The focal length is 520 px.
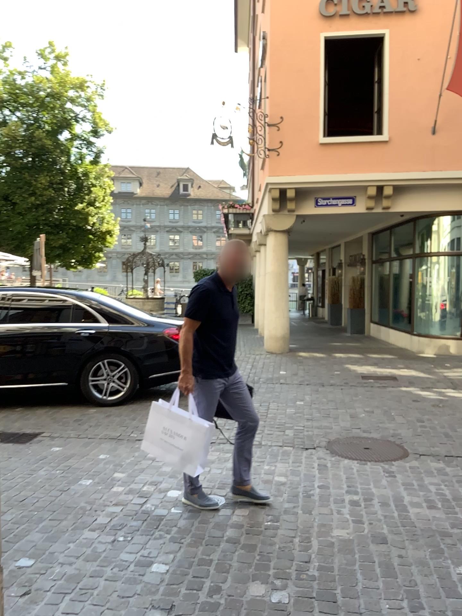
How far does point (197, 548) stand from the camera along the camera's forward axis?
2.86 m

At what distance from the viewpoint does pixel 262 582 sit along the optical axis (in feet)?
8.32

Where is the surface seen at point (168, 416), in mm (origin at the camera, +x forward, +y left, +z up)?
(3236, 398, -690)

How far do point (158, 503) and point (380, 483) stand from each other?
1654mm

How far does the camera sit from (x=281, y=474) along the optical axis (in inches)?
159

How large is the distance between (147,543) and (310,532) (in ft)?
3.16

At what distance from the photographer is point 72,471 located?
411cm

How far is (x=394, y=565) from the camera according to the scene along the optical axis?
8.90 ft

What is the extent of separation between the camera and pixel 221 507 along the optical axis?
3393 mm

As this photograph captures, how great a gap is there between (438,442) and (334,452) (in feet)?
3.56

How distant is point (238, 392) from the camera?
3441mm

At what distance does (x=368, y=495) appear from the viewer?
364 centimetres

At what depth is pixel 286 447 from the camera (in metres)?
4.68

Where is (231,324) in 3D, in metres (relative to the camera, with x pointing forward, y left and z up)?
(3.35, 0.01, -0.12)

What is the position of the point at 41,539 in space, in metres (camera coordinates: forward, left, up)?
(2.98, 1.10, -1.34)
